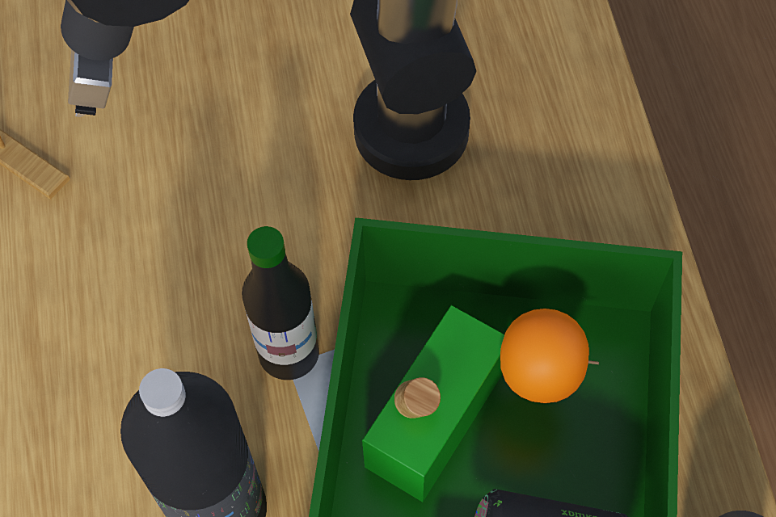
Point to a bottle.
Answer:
(191, 447)

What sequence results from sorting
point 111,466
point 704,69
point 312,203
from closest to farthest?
point 111,466 → point 312,203 → point 704,69

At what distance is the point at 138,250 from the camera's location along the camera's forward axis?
4.165 ft

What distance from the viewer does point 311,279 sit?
4.111ft

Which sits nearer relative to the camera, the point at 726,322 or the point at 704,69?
the point at 726,322

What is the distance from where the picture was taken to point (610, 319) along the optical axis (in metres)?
1.226

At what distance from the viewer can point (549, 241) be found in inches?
44.64

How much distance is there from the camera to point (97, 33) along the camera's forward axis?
958 millimetres

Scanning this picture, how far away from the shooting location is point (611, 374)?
47.24 inches

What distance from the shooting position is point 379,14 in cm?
113.8

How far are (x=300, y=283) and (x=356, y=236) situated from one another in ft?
0.295

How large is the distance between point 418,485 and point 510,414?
0.426ft

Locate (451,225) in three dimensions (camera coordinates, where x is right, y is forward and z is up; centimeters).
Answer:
(6.5, 127.9, 3.4)

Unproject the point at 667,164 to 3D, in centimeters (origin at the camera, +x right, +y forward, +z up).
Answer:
(50.5, 224.5, 17.0)

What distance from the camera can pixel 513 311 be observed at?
1231 mm

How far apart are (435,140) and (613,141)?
0.638 feet

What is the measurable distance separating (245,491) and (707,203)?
4.579 ft

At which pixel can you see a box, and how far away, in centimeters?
(462, 393), 110.7 centimeters

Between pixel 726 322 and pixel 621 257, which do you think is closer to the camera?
pixel 621 257
